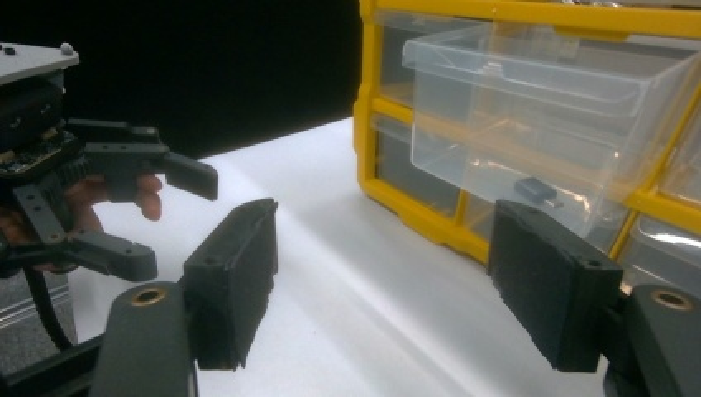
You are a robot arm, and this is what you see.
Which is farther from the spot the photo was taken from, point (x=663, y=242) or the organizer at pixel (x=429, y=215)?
The more distant is the organizer at pixel (x=429, y=215).
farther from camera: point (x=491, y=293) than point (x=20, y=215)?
yep
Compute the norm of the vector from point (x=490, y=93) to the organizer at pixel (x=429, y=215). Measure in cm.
Close to 19.5 centimetres.
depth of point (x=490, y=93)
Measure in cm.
The camera is 17.9 centimetres from point (x=490, y=93).
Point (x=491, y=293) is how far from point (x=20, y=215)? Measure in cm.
~32.5 centimetres
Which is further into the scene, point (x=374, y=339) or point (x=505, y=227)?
The more distant is point (x=374, y=339).
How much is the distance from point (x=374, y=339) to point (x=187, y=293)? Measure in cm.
roughly 22.1 centimetres
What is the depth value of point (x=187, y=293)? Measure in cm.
It's 6.8 centimetres away.
